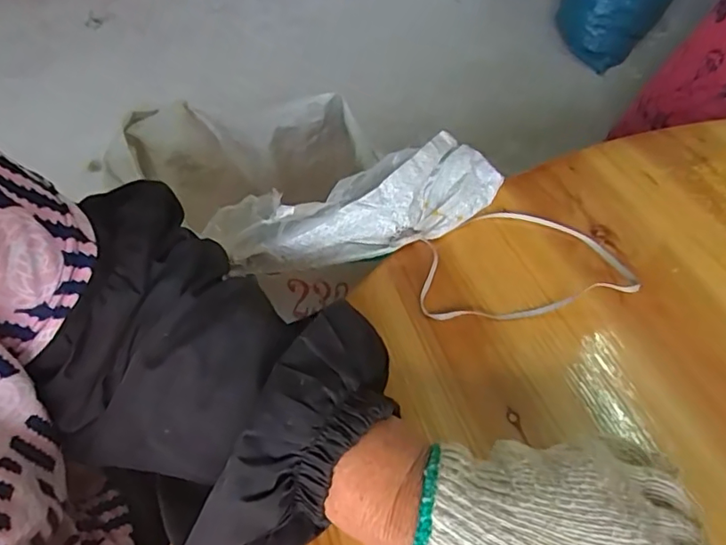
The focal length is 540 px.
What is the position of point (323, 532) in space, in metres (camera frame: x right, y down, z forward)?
(-0.020, 0.134, 0.280)

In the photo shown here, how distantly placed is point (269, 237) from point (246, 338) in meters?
0.115

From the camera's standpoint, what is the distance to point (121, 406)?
0.282 metres

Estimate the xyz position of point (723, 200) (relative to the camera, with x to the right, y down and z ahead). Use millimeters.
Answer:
(301, -60, 453)

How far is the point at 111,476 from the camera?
1.308ft

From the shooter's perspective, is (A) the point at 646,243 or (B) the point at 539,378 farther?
(A) the point at 646,243

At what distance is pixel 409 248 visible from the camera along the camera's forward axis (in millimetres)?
418

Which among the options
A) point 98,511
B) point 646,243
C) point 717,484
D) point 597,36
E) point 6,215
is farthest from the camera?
point 597,36

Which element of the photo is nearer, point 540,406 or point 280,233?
point 540,406

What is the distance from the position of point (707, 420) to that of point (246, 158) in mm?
539

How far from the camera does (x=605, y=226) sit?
439 millimetres

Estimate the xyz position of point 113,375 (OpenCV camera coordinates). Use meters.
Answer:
(-0.137, 0.056, 0.297)

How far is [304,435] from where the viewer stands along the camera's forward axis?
9.51 inches

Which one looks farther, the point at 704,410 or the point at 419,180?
the point at 419,180

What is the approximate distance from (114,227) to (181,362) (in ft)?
0.283

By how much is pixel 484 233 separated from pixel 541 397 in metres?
0.147

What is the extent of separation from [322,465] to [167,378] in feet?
0.295

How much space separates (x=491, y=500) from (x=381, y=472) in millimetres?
49

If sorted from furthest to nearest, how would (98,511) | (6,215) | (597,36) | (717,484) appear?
1. (597,36)
2. (98,511)
3. (717,484)
4. (6,215)

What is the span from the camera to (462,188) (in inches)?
17.20

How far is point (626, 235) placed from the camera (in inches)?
16.92

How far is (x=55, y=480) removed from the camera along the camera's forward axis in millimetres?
314

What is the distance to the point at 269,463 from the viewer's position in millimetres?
234
